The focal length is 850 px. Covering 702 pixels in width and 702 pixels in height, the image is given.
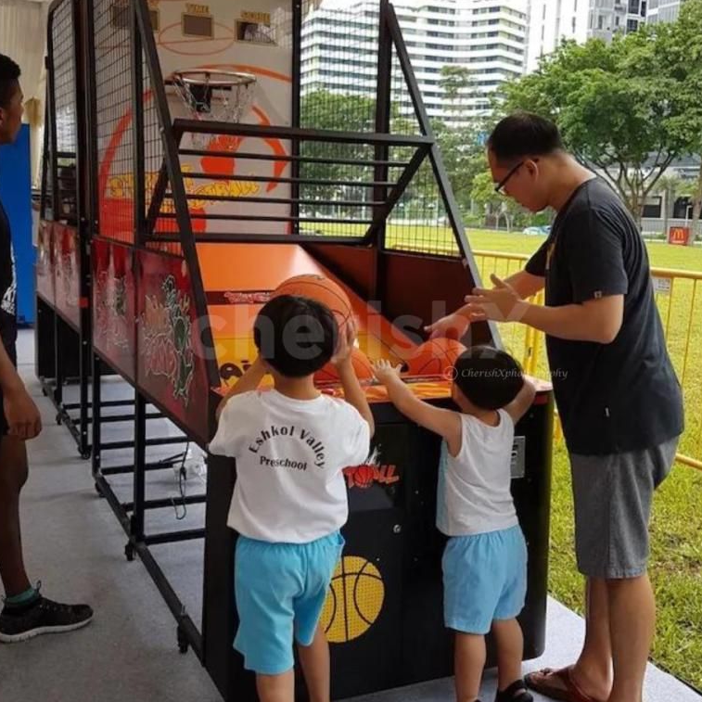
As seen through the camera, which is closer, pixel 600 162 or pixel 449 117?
pixel 449 117

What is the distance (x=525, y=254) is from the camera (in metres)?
5.34

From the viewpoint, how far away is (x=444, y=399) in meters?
2.25

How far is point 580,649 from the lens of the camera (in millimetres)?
2731

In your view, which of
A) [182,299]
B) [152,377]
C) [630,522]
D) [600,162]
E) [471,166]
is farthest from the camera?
[600,162]

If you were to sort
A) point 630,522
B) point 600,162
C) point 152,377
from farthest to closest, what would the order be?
point 600,162, point 152,377, point 630,522

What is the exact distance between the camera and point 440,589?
2.33m

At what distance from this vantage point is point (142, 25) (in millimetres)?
2729

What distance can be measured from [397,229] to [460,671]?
167 centimetres

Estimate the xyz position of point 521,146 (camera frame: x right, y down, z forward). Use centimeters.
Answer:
(42, -50, 206)

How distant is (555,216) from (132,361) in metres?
1.78

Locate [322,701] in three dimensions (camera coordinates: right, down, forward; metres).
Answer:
(-0.07, 0.87, 2.09)

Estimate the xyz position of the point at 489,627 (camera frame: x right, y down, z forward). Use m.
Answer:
(0.35, 0.70, 2.14)

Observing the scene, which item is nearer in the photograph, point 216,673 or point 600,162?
point 216,673

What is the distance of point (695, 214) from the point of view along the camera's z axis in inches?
389

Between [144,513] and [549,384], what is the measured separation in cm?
188

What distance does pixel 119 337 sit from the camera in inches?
136

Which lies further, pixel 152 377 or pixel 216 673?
pixel 152 377

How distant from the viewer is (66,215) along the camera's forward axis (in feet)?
16.3

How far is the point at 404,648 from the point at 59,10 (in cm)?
405

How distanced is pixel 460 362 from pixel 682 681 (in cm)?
130

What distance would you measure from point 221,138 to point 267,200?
3.63 ft

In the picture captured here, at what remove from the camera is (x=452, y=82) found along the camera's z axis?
3.86 m
